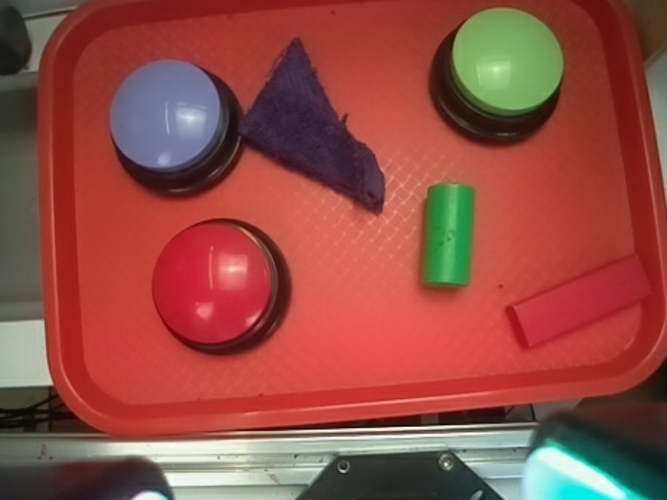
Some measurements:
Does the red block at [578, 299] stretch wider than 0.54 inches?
Yes

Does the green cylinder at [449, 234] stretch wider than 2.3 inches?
No

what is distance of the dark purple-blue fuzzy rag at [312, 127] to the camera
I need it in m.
0.301

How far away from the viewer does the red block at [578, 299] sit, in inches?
11.8

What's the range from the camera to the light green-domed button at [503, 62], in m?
0.284

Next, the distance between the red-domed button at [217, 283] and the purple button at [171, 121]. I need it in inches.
4.1

